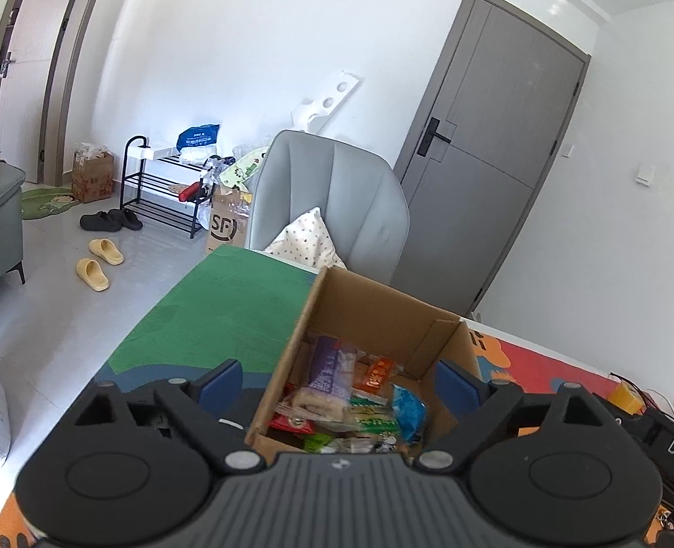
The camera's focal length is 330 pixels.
<question>What's the camera depth reading for the open cardboard box at (379, 307)?</question>
<answer>327 mm</answer>
<question>Looking from the camera, how much further away is the grey chair at (330, 201) than the purple bar at (328, 369)?</question>
<answer>640 mm</answer>
<question>Depth-wise, how much farther is the spot at (189, 34) than the orange packet at (376, 375)?</question>
<answer>1199 mm</answer>
<question>Say the depth of the spot at (125, 42).</question>
<answer>1520 mm</answer>
<question>In terms of depth, which comes first from the camera: the spot at (485, 259) or the spot at (253, 226)?</question>
<answer>The spot at (253, 226)</answer>
<question>How far does the spot at (109, 77) lie from the point of view of this shot?</question>
<answer>1640 mm</answer>
